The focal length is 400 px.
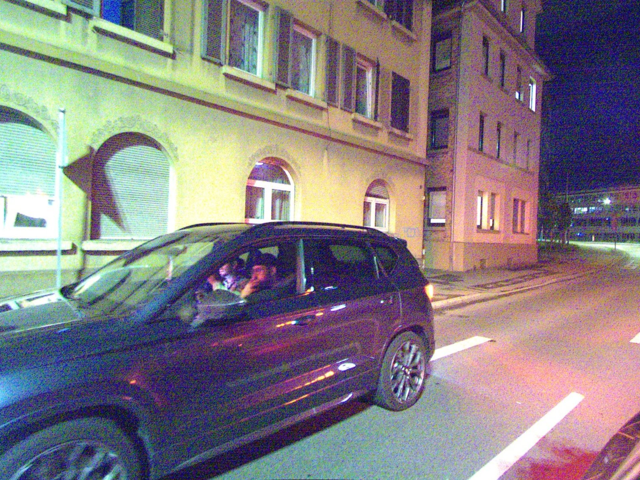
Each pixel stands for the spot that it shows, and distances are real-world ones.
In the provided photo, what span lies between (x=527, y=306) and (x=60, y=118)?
9.43m

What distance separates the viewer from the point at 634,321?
746cm

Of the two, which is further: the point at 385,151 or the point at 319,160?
the point at 385,151

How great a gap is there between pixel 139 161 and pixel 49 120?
1.49m

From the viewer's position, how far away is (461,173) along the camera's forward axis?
15744mm

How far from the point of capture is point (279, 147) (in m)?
8.98

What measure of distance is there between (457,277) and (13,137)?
12334 mm

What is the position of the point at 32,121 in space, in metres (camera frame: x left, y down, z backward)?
(4.32, -1.71, -5.84)

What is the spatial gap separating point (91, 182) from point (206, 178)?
2.04 meters

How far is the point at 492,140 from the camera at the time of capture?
56.3 ft

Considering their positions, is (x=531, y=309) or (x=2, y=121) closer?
(x=2, y=121)

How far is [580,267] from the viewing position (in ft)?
62.2

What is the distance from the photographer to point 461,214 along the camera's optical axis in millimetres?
15751

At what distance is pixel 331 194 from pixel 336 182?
34cm

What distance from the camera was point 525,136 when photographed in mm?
20071

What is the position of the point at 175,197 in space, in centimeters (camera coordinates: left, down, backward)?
(268, -76, -728)

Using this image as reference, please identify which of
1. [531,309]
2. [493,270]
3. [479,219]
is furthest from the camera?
[479,219]

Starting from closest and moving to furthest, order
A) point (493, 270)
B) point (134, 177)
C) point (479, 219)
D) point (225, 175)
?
point (134, 177) < point (225, 175) < point (493, 270) < point (479, 219)

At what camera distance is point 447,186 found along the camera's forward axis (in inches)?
637

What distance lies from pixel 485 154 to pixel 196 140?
13.1 meters

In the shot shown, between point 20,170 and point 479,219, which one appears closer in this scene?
point 20,170

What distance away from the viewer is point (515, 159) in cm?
1913

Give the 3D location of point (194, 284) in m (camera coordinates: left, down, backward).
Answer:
(1.16, 0.40, -3.64)
